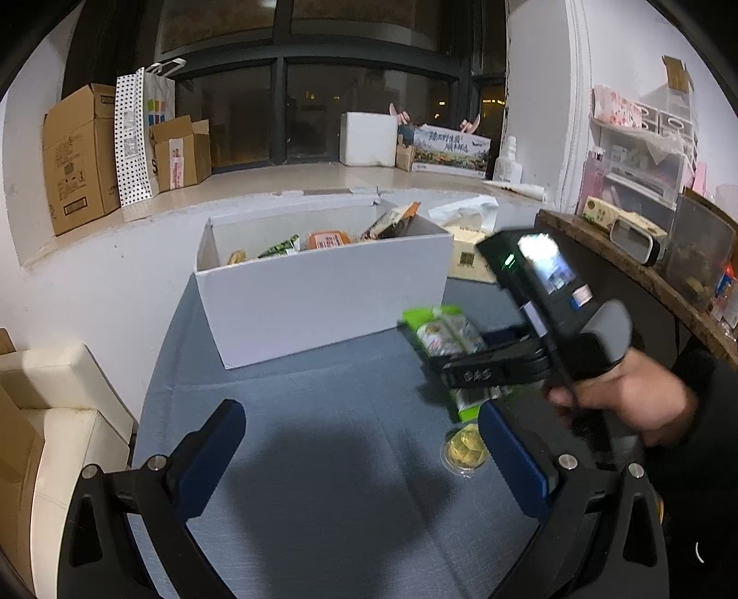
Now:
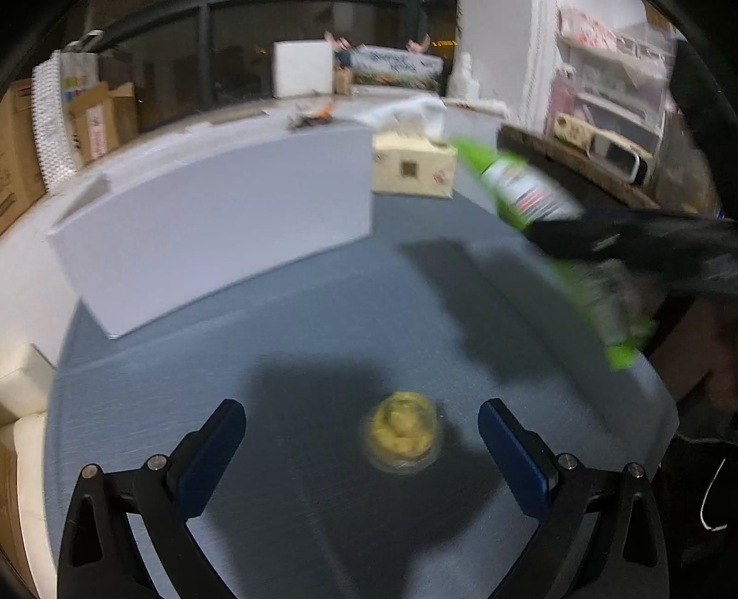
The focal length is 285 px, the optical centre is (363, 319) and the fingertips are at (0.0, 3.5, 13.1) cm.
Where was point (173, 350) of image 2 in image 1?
[291, 387]
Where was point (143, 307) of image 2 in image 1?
[262, 349]
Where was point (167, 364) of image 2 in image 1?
[286, 397]
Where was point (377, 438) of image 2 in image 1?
[451, 454]
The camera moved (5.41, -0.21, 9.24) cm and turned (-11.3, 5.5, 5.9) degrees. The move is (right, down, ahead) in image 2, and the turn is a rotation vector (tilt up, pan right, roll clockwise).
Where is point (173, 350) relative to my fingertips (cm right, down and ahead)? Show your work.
In image 1: (291, 387)
Lens distortion: too large to triangulate
Estimated depth ≈ 18.5 cm
Right of the camera ≈ -14.8 cm
Down from the camera ≈ 2.4 cm
Offset = (right, down, depth) - fingertips = (-14.8, 2.4, 18.5) - (0.0, 3.5, 13.1) = (-14.8, -1.1, 5.4) cm
Between the fingers? no
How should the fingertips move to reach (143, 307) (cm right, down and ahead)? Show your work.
In image 1: (262, 349)
Lens distortion: too large to triangulate
Estimated depth ≈ 19.0 cm
Right of the camera ≈ -18.8 cm
Down from the camera ≈ -1.0 cm
Offset = (right, down, depth) - fingertips = (-18.8, -1.0, 19.0) - (0.0, 3.5, 13.1) = (-18.8, -4.5, 5.9) cm
Between the fingers? no
